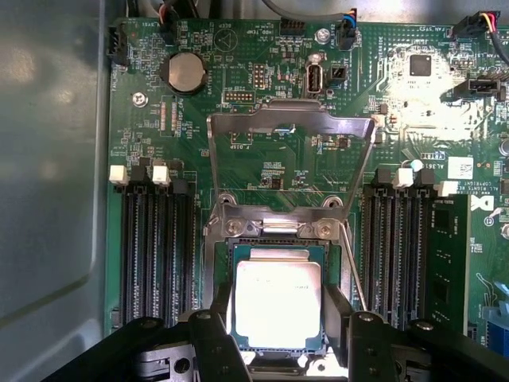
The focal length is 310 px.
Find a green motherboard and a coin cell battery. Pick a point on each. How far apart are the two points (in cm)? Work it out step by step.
Green motherboard: at (374, 72), depth ≈ 16.4 cm
Coin cell battery: at (184, 72), depth ≈ 16.0 cm
Offset in the image plane ≈ 9.9 cm
Depth offset = 16.4 - 16.0 = 0.4 cm
Straight-line distance = √(offset in the image plane² + depth offset²) = √(9.9² + 0.4²) = 9.9 cm
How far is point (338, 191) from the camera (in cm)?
16.4
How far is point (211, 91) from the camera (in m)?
0.165
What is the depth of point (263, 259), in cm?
15.7
